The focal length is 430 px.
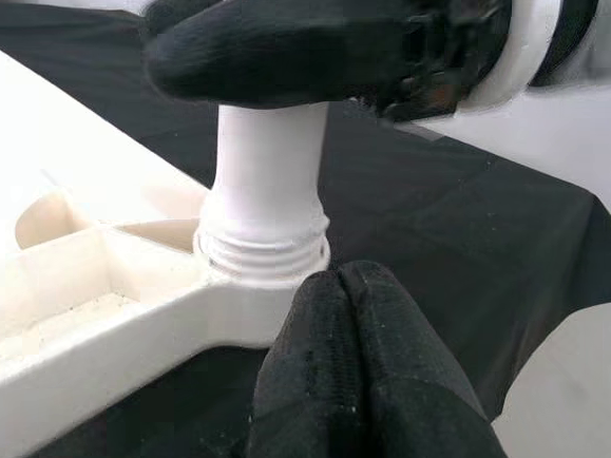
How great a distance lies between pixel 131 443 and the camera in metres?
0.148

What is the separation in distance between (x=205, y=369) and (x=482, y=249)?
0.213 m

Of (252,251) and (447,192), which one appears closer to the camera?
(252,251)

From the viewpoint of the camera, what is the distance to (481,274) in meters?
0.275

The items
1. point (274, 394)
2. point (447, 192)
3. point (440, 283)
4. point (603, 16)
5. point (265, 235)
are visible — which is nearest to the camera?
point (274, 394)

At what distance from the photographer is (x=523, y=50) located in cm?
11.3

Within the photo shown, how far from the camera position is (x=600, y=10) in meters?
0.115

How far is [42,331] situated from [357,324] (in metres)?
0.156

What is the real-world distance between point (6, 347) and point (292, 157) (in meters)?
0.131

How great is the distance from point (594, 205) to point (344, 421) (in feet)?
1.411

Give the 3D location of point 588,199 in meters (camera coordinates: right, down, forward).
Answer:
(0.265, -0.027, 0.396)

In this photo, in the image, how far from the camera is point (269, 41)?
9.3cm

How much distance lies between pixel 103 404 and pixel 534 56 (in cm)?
18.1

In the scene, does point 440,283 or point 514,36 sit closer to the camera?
point 514,36

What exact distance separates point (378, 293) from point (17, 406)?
4.76 inches

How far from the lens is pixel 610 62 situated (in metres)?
0.126

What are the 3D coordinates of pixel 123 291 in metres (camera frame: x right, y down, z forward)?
(-0.083, 0.029, 0.198)

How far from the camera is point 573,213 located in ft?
1.226

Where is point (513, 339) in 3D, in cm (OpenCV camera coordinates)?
(12.3, 6.6, 25.1)

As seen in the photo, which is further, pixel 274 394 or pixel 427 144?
pixel 427 144

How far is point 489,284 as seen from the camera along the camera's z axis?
268 millimetres

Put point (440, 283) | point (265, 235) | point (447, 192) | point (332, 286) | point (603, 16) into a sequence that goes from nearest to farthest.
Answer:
1. point (332, 286)
2. point (603, 16)
3. point (265, 235)
4. point (440, 283)
5. point (447, 192)

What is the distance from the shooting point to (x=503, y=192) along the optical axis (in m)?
0.387
